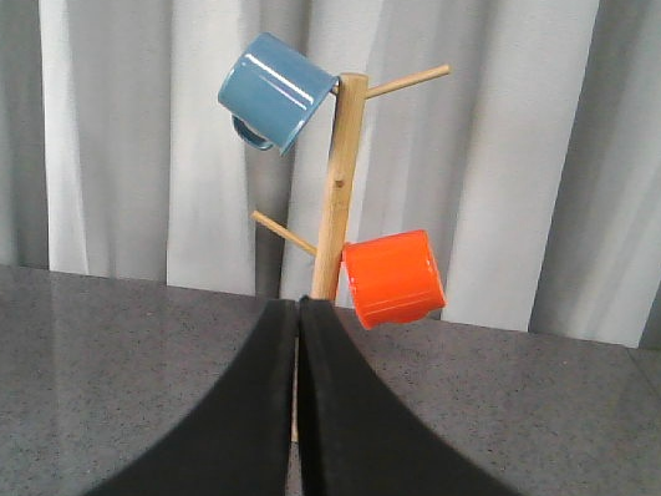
Question: I'd like to know the width of the cup at pixel (271, 91). Round it.
Answer: roughly 7cm

Question: Need depth of the cup at pixel (271, 91) from the camera. Round it.
Answer: roughly 44cm

